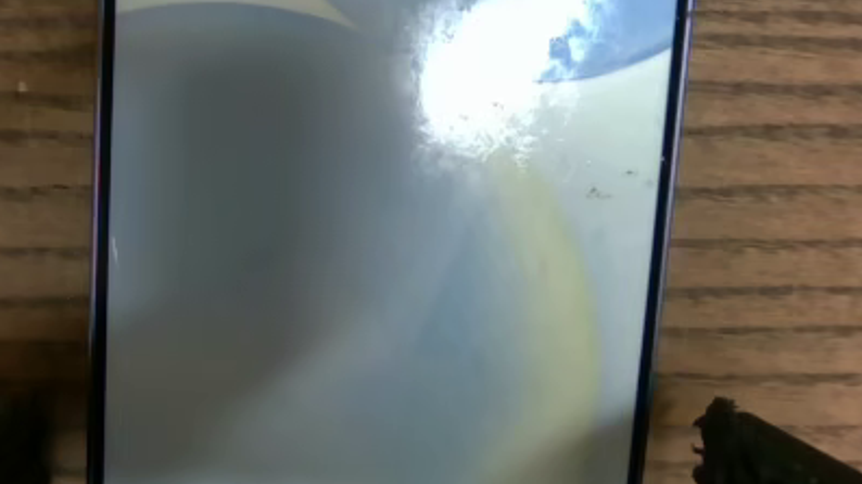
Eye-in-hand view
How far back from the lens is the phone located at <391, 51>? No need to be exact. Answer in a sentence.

The depth is 95 millimetres.

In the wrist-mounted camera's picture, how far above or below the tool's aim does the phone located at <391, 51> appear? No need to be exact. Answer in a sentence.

That's 47 millimetres up, gripper frame.

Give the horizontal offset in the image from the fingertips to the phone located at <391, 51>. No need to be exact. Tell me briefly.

Looks like 3 millimetres right.

